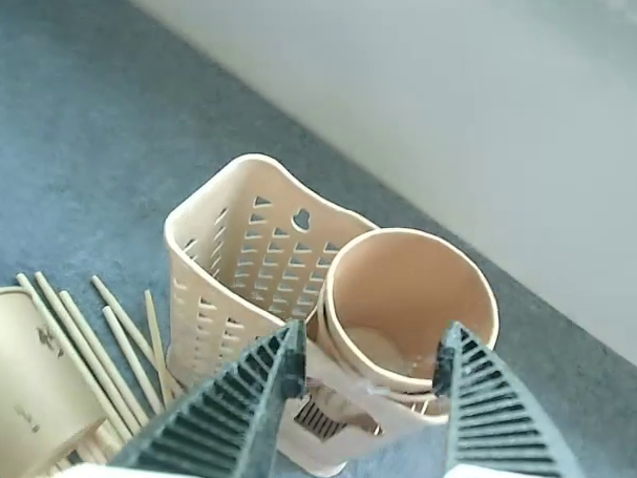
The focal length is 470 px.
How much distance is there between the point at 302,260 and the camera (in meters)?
0.279

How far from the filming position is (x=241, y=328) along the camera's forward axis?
0.712ft

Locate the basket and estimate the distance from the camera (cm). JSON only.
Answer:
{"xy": [234, 260], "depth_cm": 31.1}

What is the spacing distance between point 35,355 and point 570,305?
431 mm

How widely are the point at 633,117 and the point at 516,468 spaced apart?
1.085ft

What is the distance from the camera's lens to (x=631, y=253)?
1.250ft

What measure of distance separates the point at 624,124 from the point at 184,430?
360 millimetres

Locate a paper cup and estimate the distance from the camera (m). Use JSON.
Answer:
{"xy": [407, 291], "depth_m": 0.237}

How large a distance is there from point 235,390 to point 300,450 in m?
0.223

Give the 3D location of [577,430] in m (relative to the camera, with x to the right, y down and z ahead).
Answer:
(0.214, 0.158, 0.383)

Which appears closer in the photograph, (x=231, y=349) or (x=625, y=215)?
(x=231, y=349)

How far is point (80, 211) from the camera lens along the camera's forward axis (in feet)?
1.230

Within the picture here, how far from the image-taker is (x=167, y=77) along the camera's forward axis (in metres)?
0.489

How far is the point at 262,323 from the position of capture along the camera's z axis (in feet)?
0.658

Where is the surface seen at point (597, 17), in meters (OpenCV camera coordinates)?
(0.181, -0.143, 0.301)

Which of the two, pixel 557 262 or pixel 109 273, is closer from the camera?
pixel 109 273

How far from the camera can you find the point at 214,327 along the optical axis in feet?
0.768

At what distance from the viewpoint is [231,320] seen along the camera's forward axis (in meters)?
0.223

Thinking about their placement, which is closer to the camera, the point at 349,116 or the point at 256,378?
the point at 256,378
